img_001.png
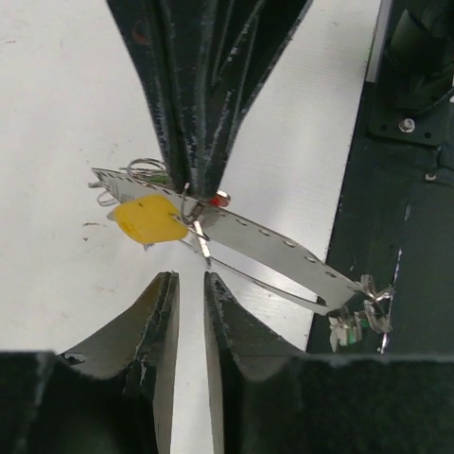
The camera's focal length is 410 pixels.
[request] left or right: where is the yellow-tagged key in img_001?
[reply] left
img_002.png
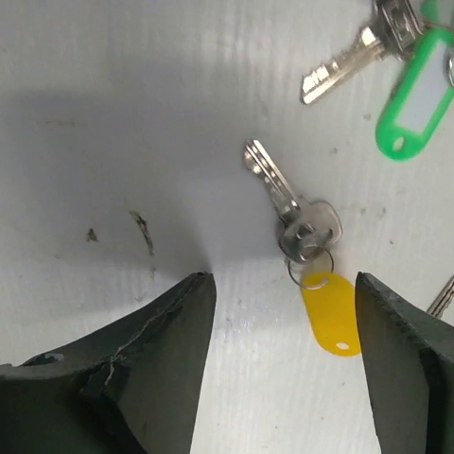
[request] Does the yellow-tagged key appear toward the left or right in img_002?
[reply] right
